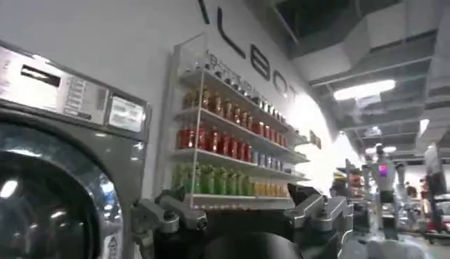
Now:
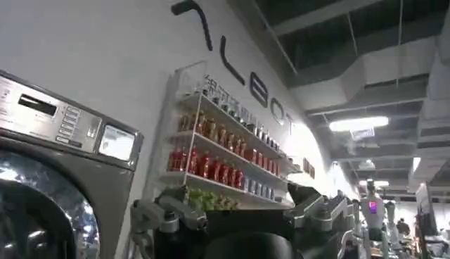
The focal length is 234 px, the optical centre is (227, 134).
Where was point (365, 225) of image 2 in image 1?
[375, 189]
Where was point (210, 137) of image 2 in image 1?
[216, 112]
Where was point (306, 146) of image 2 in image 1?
[311, 118]
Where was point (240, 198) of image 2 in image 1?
[250, 172]
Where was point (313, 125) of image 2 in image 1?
[317, 96]
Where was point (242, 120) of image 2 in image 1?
[246, 94]
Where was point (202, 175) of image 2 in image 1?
[212, 151]
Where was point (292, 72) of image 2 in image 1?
[293, 42]
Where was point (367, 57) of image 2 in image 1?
[370, 17]
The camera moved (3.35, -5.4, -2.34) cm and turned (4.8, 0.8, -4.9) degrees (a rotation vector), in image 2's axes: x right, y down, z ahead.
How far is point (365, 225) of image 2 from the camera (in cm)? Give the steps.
Same point in image 1: (375, 189)
Lens distortion: small
Corrected for the turn = (375, 189) rotated by (-4.8, -0.8, 4.9) degrees = (368, 222)
Shift in x = 368 - 365 = 3 px, too small to triangulate
Estimated depth ≈ 294.1 cm
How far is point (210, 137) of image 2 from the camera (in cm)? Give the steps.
Same point in image 1: (216, 112)
Lens distortion: small
Corrected for the turn = (216, 112) rotated by (-4.8, -0.8, 4.9) degrees = (214, 131)
Shift in y = 131 - 137 = -6 px, too small to triangulate
Estimated depth ≈ 200.0 cm
